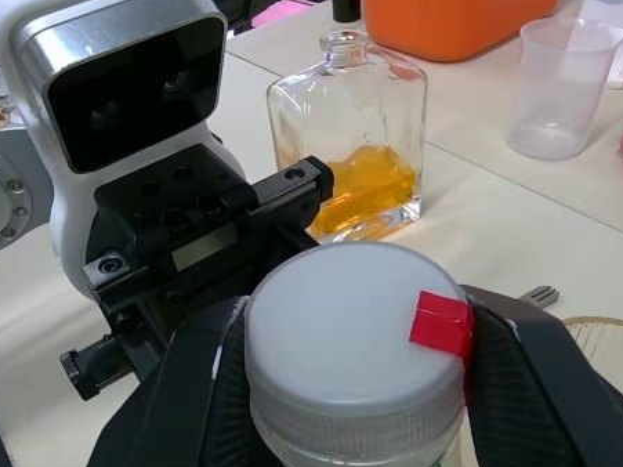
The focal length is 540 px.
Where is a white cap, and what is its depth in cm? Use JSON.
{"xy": [348, 322], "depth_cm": 8.4}
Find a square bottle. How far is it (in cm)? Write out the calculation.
Position in the image: (348, 149)
Opposite edges: (272, 135), (423, 135)
Size in the image = 423 - 272 = 151 px
Real size ≈ 10.3 cm
Distance = focal length * real size / size in the image = 540 * 10.3 / 151 = 36.8 cm
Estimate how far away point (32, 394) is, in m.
0.320
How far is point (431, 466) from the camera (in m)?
0.091
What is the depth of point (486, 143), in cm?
47.6
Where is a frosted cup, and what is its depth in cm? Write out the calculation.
Position in the image: (561, 80)
Opposite edges: (530, 156), (578, 18)
Size in the image = sqrt((578 - 530)^2 + (156 - 18)^2) = 146 px
Real size ≈ 10.9 cm
Distance = focal length * real size / size in the image = 540 * 10.9 / 146 = 40.3 cm
